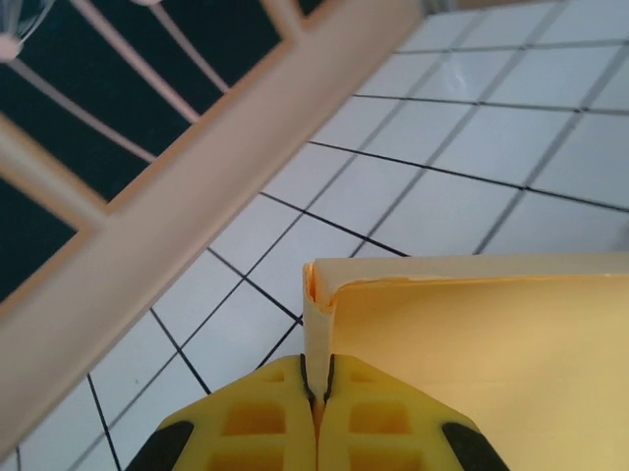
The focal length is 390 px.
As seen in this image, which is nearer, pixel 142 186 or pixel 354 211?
pixel 354 211

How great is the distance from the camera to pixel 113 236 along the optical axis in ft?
1.499

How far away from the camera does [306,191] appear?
0.468 m

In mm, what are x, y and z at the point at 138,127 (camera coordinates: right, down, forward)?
(-198, -126, 438)

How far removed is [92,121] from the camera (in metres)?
0.410

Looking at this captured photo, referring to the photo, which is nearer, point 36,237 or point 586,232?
point 586,232

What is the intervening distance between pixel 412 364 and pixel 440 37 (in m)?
0.562

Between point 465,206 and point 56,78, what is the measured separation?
0.411 meters

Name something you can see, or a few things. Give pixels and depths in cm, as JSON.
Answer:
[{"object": "yellow box", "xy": [491, 343], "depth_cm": 11.1}]

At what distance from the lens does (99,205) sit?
0.438m

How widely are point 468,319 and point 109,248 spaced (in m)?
0.450

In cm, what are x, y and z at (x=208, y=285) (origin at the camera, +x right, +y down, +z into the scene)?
(-11.9, 5.4, 44.5)

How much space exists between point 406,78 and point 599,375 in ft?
1.579

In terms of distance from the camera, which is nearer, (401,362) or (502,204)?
(401,362)

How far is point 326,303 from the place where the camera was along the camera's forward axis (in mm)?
73

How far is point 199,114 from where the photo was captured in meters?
0.475

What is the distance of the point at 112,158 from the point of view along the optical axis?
0.432 m

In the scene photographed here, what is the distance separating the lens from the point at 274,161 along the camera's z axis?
0.546 meters
